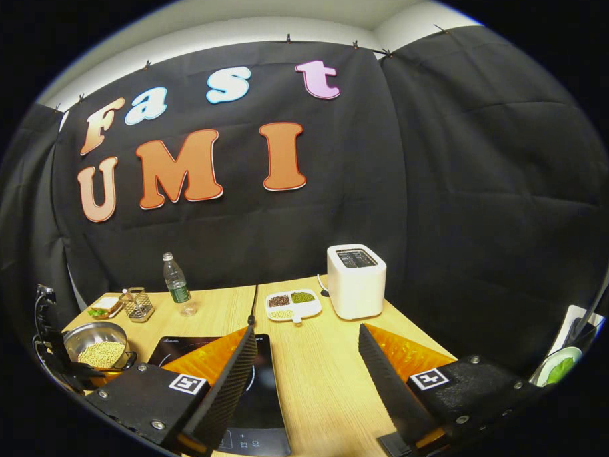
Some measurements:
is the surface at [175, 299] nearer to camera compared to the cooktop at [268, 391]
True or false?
False.
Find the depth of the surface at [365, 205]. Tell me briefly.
About 34.3 inches from the camera.
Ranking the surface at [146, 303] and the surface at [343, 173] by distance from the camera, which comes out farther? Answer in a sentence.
The surface at [343, 173] is the more distant one.
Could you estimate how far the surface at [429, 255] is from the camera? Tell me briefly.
30.3 inches from the camera.
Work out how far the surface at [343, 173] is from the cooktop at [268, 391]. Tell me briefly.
Estimated: 33.4 inches.
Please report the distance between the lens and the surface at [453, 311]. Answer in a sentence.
The surface at [453, 311] sits about 25.3 inches away.
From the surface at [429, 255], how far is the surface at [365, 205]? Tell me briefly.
About 14.4 inches, straight-line.
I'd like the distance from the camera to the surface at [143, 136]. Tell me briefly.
Somewhere near 25.2 inches.
